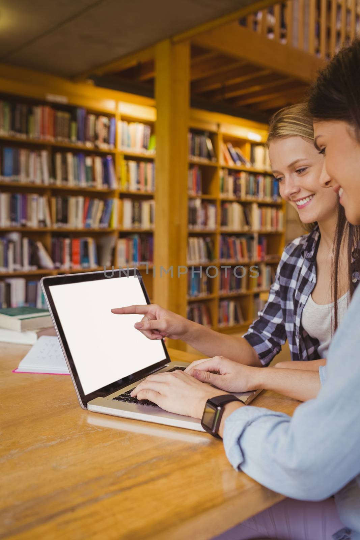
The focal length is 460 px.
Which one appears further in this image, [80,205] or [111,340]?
[80,205]

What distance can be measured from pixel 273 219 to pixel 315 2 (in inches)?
96.1

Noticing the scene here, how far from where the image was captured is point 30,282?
3865mm

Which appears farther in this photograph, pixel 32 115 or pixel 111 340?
pixel 32 115

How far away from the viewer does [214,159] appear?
16.3 feet

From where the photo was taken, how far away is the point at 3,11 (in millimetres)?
3061

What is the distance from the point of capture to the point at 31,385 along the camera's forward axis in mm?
1110

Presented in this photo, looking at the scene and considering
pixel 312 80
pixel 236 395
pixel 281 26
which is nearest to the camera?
pixel 236 395

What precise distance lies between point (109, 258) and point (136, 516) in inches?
148

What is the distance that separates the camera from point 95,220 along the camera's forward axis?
419 centimetres

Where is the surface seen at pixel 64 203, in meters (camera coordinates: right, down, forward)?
(-0.99, -0.57, 3.97)

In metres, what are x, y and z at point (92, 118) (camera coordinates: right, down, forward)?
(-0.77, -1.34, 4.11)

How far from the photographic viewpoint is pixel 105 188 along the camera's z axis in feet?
13.7

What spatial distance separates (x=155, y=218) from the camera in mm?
3523

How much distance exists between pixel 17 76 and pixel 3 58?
23 cm

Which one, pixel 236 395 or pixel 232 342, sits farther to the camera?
pixel 232 342

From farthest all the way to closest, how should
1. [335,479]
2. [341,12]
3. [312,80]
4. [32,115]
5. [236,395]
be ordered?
[341,12] → [32,115] → [312,80] → [236,395] → [335,479]

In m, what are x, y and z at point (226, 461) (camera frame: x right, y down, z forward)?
(0.07, 0.30, 0.73)

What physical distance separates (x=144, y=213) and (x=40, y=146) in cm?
112

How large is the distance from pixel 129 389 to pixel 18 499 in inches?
16.1

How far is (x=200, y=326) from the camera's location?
1.28 meters

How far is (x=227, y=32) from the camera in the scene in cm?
373

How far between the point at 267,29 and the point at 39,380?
4.36 meters
